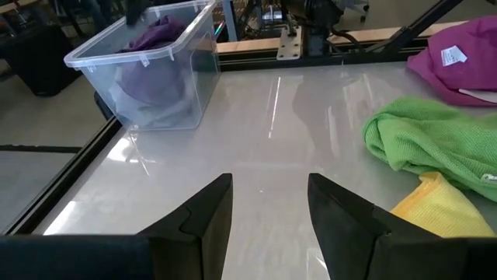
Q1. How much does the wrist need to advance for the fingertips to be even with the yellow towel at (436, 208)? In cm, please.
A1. ~10.8 cm

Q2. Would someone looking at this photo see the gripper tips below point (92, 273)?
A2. Nope

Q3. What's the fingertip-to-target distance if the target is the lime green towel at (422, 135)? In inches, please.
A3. ~9.4 in

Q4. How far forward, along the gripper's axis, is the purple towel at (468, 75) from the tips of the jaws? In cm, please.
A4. ~30.1 cm

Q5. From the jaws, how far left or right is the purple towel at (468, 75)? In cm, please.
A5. 32.6 cm to the right

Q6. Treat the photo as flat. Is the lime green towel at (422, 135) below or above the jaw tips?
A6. Above

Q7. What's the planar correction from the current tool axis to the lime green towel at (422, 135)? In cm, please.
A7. 17.5 cm to the right and 3.0 cm down

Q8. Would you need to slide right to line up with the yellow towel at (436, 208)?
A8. Yep

